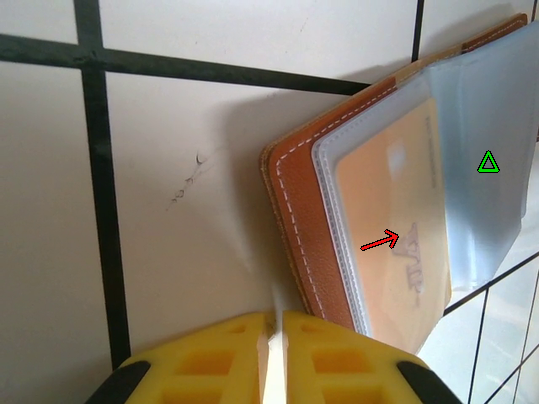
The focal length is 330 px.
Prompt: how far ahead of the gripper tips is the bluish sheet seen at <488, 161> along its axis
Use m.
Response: 0.058 m

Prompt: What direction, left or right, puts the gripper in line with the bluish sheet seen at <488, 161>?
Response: right

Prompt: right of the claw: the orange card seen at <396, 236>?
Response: yep

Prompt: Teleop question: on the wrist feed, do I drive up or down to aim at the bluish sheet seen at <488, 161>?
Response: up

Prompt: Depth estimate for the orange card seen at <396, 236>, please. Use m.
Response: 0.102 m

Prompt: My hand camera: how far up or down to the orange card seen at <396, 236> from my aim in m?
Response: up: 0.018 m

